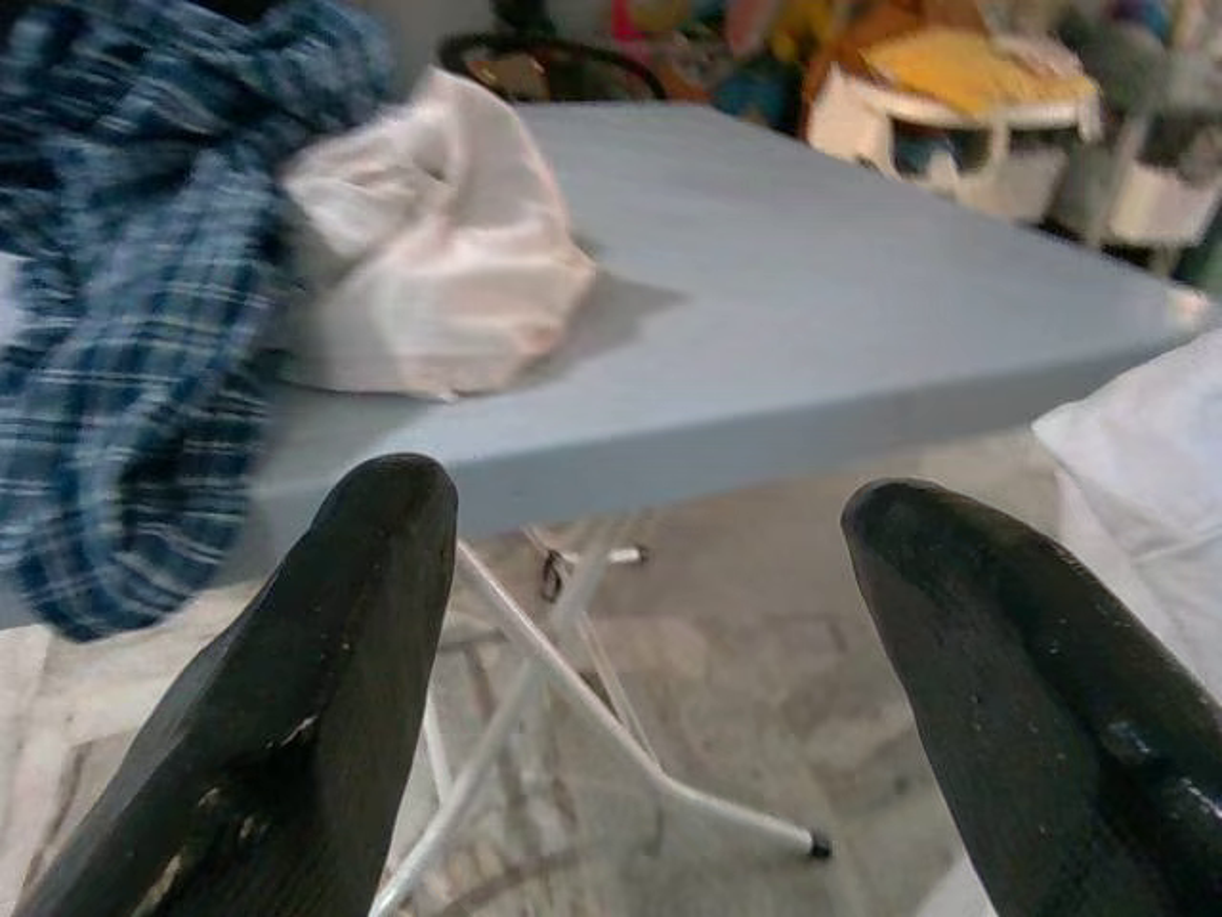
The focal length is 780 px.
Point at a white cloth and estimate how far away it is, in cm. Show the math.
Position in the image: (447, 268)
Edge pixels: (296, 236), (567, 231)
Span in pixels = √((567 − 296)² + (236 − 231)²) = 271 px
Actual span ≈ 13.4 cm
Distance from the camera = focal length × actual span / span in pixels = 780 × 13.4 / 271 = 38.6 cm
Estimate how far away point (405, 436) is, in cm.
32.7
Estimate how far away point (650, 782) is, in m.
0.847
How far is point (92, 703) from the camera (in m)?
1.098
